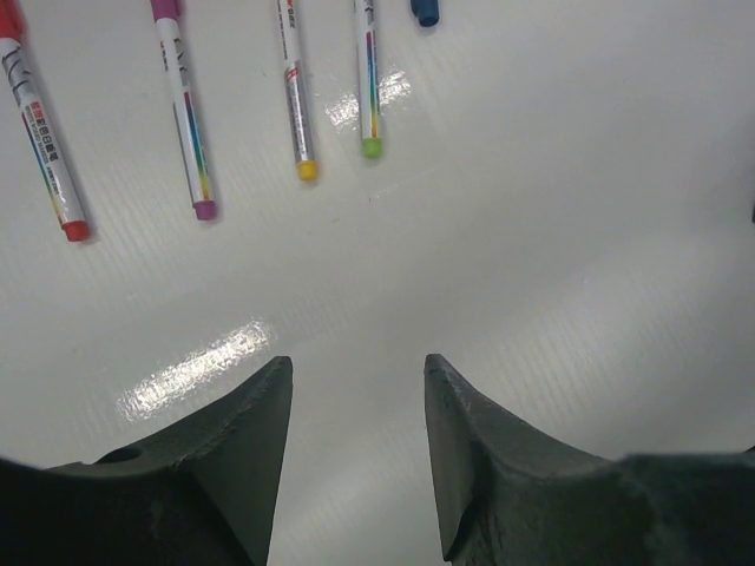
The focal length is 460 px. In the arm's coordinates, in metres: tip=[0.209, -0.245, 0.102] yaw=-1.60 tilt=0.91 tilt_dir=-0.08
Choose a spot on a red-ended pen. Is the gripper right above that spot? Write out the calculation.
Red-ended pen: pixel (46, 159)
Going straight down, the gripper lands at: (354, 348)
Error right in the picture ≈ -0.147 m
Error up in the picture ≈ 0.090 m
Picture right, in the arm's axes = (cos(yaw), sin(yaw)) = (cos(-1.60), sin(-1.60)) = (-0.029, -1.000)
Picture up, in the arm's axes = (-sin(yaw), cos(yaw)) = (1.000, -0.029)
Move = error right * picture right + error up * picture up = -0.147 * (-0.029, -1.000) + 0.090 * (1.000, -0.029) = (0.094, 0.144) m
New position = tip + move = (0.209, -0.245) + (0.094, 0.144) = (0.303, -0.101) m
Distance to move = sqrt(0.094^2 + 0.144^2) = 0.172 m
Lined up (within 0.02 m)? 0.172 >= 0.02, so no
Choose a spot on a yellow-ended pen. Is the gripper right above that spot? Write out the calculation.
Yellow-ended pen: pixel (296, 106)
Going straight down, the gripper lands at: (354, 348)
Error right in the picture ≈ -0.029 m
Error up in the picture ≈ 0.119 m
Picture right, in the arm's axes = (cos(yaw), sin(yaw)) = (cos(-1.60), sin(-1.60)) = (-0.029, -1.000)
Picture up, in the arm's axes = (-sin(yaw), cos(yaw)) = (1.000, -0.029)
Move = error right * picture right + error up * picture up = -0.029 * (-0.029, -1.000) + 0.119 * (1.000, -0.029) = (0.120, 0.026) m
New position = tip + move = (0.209, -0.245) + (0.120, 0.026) = (0.329, -0.219) m
Distance to move = sqrt(0.120^2 + 0.026^2) = 0.123 m
Lined up (within 0.02 m)? 0.123 >= 0.02, so no
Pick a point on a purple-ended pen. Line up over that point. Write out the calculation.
Purple-ended pen: pixel (186, 131)
Going straight down, the gripper lands at: (354, 348)
Error right in the picture ≈ -0.082 m
Error up in the picture ≈ 0.105 m
Picture right, in the arm's axes = (cos(yaw), sin(yaw)) = (cos(-1.60), sin(-1.60)) = (-0.029, -1.000)
Picture up, in the arm's axes = (-sin(yaw), cos(yaw)) = (1.000, -0.029)
Move = error right * picture right + error up * picture up = -0.082 * (-0.029, -1.000) + 0.105 * (1.000, -0.029) = (0.107, 0.079) m
New position = tip + move = (0.209, -0.245) + (0.107, 0.079) = (0.316, -0.166) m
Distance to move = sqrt(0.107^2 + 0.079^2) = 0.133 m
Lined up already (within 0.02 m)? 0.133 >= 0.02, so no
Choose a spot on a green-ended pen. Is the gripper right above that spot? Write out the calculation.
Green-ended pen: pixel (368, 83)
Going straight down, the gripper lands at: (354, 348)
Error right in the picture ≈ 0.006 m
Error up in the picture ≈ 0.132 m
Picture right, in the arm's axes = (cos(yaw), sin(yaw)) = (cos(-1.60), sin(-1.60)) = (-0.029, -1.000)
Picture up, in the arm's axes = (-sin(yaw), cos(yaw)) = (1.000, -0.029)
Move = error right * picture right + error up * picture up = 0.006 * (-0.029, -1.000) + 0.132 * (1.000, -0.029) = (0.132, -0.010) m
New position = tip + move = (0.209, -0.245) + (0.132, -0.010) = (0.341, -0.255) m
Distance to move = sqrt(0.132^2 + (-0.010)^2) = 0.132 m
Lined up (within 0.02 m)? 0.132 >= 0.02, so no
